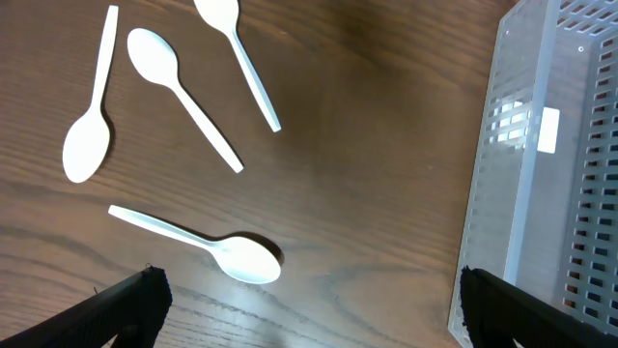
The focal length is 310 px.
How far is the white plastic spoon seen at (87, 140) from my fingertips? Round it.

About 28 centimeters from the white plastic spoon seen at (87, 140).

